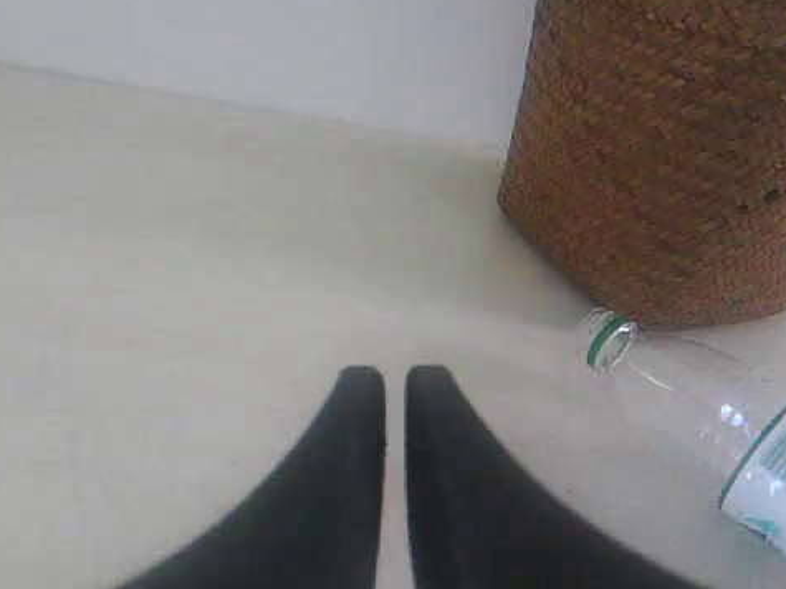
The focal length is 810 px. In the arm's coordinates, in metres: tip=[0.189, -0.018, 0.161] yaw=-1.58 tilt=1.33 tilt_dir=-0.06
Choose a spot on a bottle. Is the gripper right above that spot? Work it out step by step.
Bottle: pixel (775, 474)
Spot straight below the gripper: below the image
Offset right in the image ~ 0.197 m
Offset up in the image ~ 0.154 m
Image right, in the arm's axes = (cos(yaw), sin(yaw)) = (cos(-1.58), sin(-1.58)) = (-0.009, -1.000)
Image up, in the arm's axes = (-sin(yaw), cos(yaw)) = (1.000, -0.009)
Move = offset right * image right + offset up * image up = 0.197 * (-0.009, -1.000) + 0.154 * (1.000, -0.009) = (0.152, -0.198) m
Target = tip + move = (0.189, -0.018) + (0.152, -0.198) = (0.341, -0.216) m
Length of the move = sqrt(0.152**2 + (-0.198)**2) = 0.250 m
Lined up (within 0.02 m)? 0.250 >= 0.02, so no
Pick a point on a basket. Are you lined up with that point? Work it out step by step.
Basket: pixel (702, 98)
Spot straight below the gripper: below the image
Offset right in the image ~ 0.164 m
Offset up in the image ~ 0.297 m
Image right, in the arm's axes = (cos(yaw), sin(yaw)) = (cos(-1.58), sin(-1.58)) = (-0.009, -1.000)
Image up, in the arm's axes = (-sin(yaw), cos(yaw)) = (1.000, -0.009)
Move = offset right * image right + offset up * image up = 0.164 * (-0.009, -1.000) + 0.297 * (1.000, -0.009) = (0.296, -0.167) m
Target = tip + move = (0.189, -0.018) + (0.296, -0.167) = (0.485, -0.185) m
Length of the move = sqrt(0.296**2 + (-0.167)**2) = 0.340 m
Lined up (within 0.02 m)? 0.340 >= 0.02, so no
